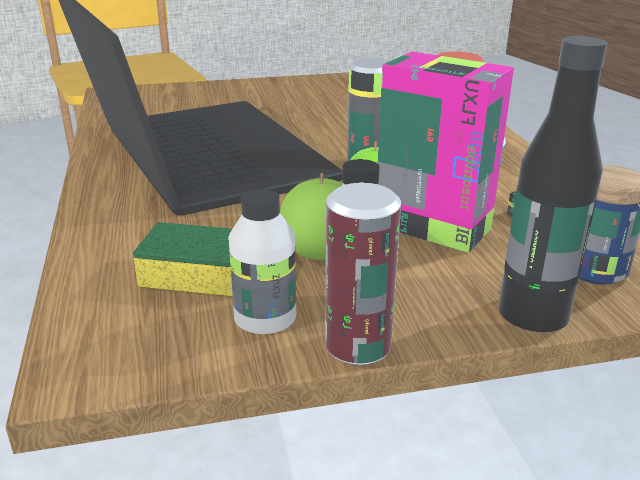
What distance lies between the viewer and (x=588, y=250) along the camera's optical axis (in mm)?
617

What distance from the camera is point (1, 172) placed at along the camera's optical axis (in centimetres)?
268.7

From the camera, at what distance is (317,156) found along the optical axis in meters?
0.87

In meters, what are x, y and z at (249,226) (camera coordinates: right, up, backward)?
(-0.054, 0.010, -0.530)

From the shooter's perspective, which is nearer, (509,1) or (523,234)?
(523,234)

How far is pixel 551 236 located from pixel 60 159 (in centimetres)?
261.3

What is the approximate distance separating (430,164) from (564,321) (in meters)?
0.19

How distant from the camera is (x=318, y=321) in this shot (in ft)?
1.91

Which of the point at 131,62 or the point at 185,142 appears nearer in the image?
the point at 185,142

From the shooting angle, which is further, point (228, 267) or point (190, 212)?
point (190, 212)

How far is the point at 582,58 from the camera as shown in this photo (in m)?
0.47

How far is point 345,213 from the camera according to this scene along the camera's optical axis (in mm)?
468

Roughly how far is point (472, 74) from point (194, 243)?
0.963 ft

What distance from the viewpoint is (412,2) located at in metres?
3.87

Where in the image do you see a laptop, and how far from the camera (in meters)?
[191, 138], 0.920 meters

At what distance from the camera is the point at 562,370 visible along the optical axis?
5.453 feet

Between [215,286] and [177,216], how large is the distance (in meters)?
0.17

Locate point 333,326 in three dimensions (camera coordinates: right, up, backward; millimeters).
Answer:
(10, -66, -520)
